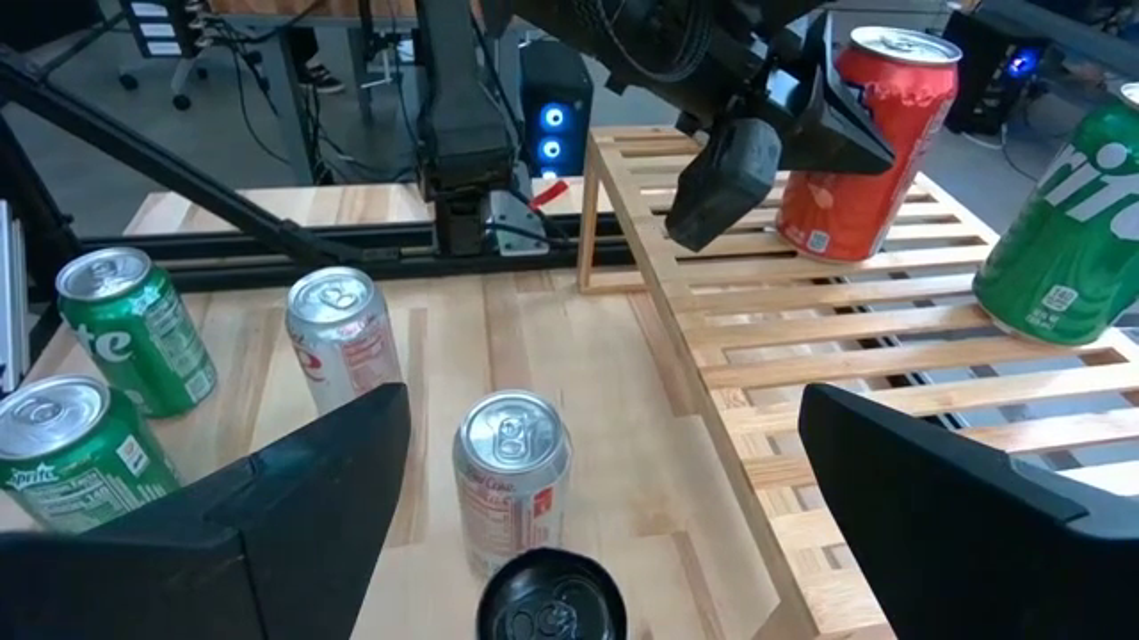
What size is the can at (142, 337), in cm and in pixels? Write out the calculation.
True size ≈ 12.7 cm
Opposite edges: (88, 255), (189, 407)
Size in the image = √((189 - 88)² + (407 - 255)²) = 182 px
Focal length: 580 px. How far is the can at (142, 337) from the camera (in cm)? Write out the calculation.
Depth = focal length · true size / size in the image = 580 · 12.7 / 182 = 40.5 cm
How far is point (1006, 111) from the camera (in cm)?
293.2
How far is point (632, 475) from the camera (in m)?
0.431
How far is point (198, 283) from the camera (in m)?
0.548
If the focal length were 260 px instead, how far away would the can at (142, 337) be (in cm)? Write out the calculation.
Depth = focal length · true size / size in the image = 260 · 12.7 / 182 = 18.1 cm
